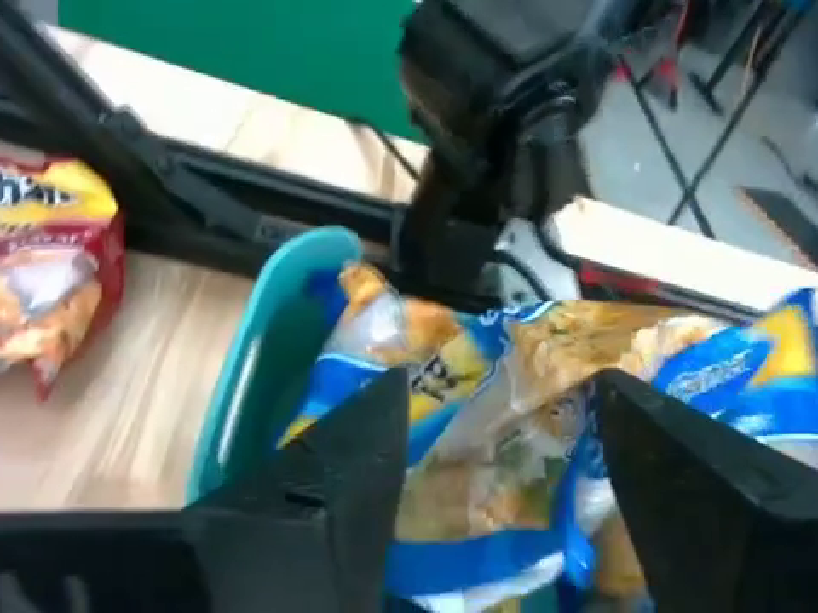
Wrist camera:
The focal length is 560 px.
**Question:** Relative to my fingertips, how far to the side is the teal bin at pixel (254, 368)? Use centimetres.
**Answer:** 6.7 centimeters left

